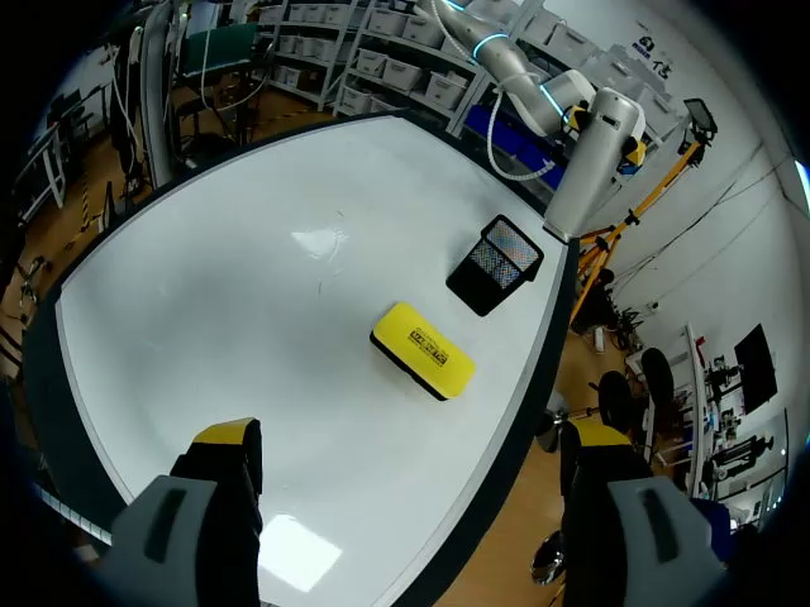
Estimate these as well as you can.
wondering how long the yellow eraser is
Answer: 10.9cm
